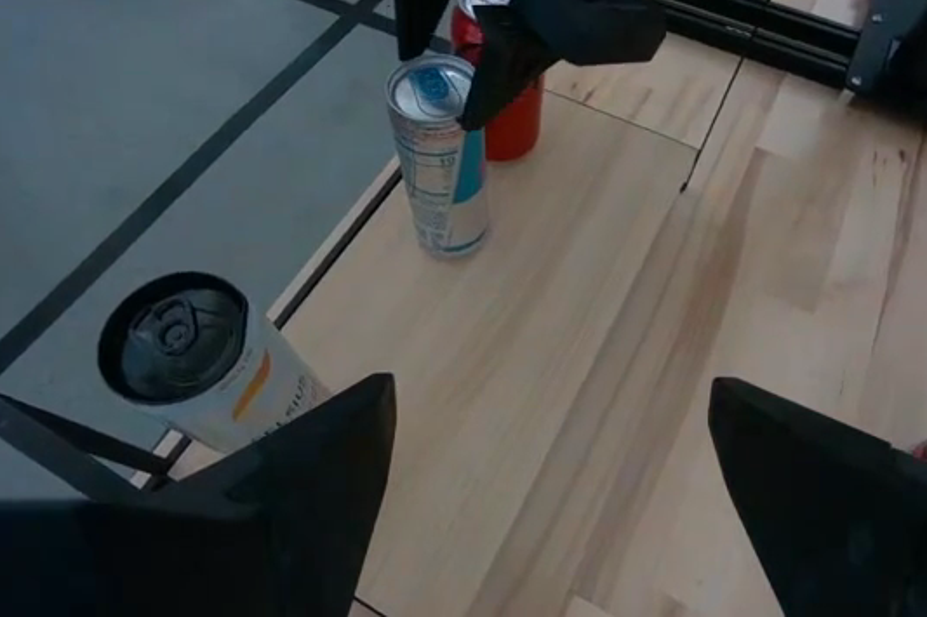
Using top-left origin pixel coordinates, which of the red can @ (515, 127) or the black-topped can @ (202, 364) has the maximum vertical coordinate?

The black-topped can

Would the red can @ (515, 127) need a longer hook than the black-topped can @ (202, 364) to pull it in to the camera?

Yes

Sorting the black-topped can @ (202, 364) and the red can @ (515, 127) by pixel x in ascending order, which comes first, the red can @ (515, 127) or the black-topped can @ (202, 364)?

The black-topped can

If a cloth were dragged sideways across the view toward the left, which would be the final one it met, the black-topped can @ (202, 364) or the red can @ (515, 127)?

The black-topped can

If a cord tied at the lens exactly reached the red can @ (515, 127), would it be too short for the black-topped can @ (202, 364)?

No

